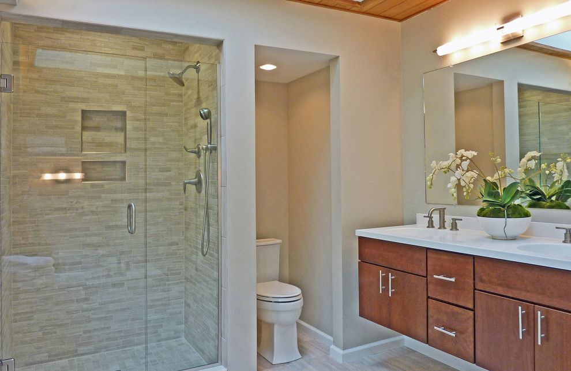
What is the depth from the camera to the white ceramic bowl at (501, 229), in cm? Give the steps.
Opposite edges: (478, 222), (531, 222)
True size parallel to the image plane ≈ 28.2 cm
Size in the image = 531 - 478 = 53 px
Focal length ≈ 430 px
Depth = focal length · true size / size in the image = 430 · 28.2 / 53 = 228.8 cm
